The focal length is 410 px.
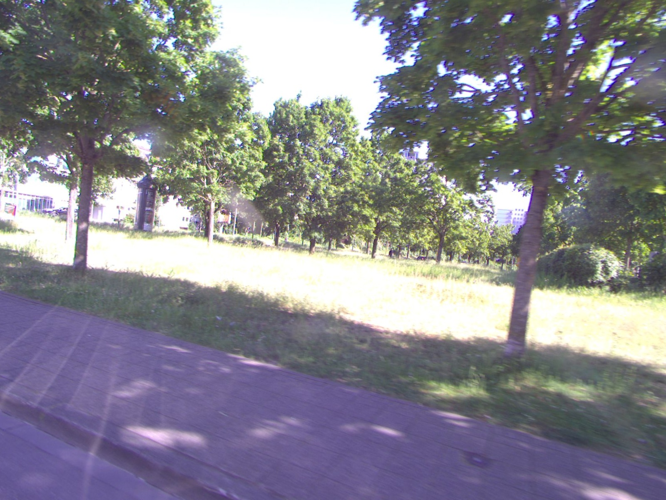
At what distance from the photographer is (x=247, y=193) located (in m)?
26.9

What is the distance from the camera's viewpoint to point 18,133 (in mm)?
9560

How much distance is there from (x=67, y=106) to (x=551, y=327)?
10.9 m

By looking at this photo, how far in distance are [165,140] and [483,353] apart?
8653 mm

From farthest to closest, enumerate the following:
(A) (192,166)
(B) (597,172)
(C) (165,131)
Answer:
(A) (192,166), (C) (165,131), (B) (597,172)

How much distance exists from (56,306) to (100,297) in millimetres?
655

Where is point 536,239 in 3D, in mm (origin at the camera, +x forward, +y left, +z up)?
(5268, -2618, 128)

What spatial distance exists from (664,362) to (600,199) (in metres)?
23.5

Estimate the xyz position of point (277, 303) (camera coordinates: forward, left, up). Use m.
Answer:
(7.95, 1.07, -1.00)

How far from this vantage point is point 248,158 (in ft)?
83.3

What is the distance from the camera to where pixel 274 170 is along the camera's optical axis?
31.9m

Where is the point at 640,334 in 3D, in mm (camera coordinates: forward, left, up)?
(9459, -7152, -1897)

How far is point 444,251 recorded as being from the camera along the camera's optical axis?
3408 cm

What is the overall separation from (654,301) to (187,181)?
23.4 metres

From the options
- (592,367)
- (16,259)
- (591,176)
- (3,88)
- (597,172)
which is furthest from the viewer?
(16,259)

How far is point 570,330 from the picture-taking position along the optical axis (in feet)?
29.3

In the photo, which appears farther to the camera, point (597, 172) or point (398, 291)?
point (398, 291)

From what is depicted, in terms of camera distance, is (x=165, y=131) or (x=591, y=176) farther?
(x=165, y=131)

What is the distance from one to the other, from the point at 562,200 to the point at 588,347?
306 cm

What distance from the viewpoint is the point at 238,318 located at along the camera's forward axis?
6.38m

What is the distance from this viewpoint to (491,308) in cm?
1209

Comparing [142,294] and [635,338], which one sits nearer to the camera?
[142,294]

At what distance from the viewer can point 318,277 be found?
1539cm
